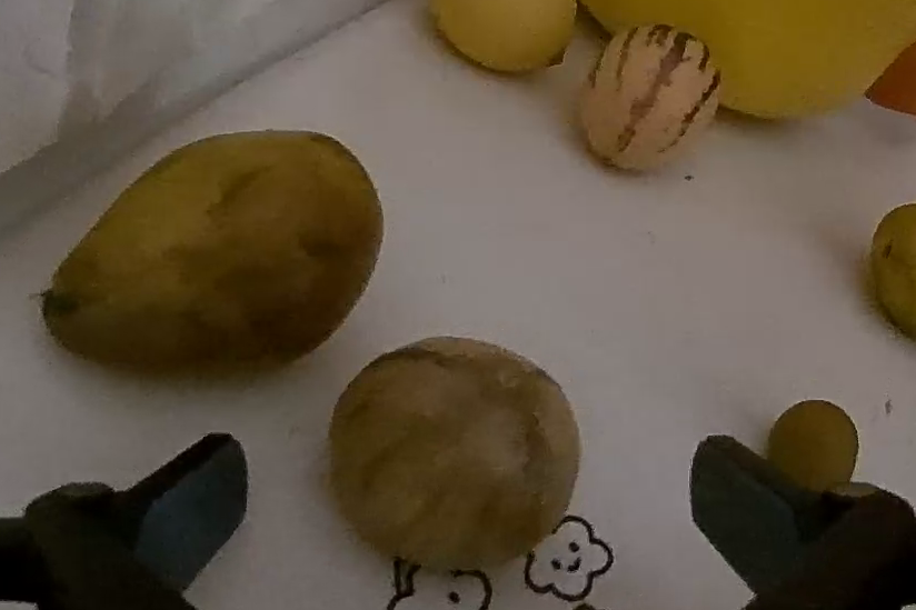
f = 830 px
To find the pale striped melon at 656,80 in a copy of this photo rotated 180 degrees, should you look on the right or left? left
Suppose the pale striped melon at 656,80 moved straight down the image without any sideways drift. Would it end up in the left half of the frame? no
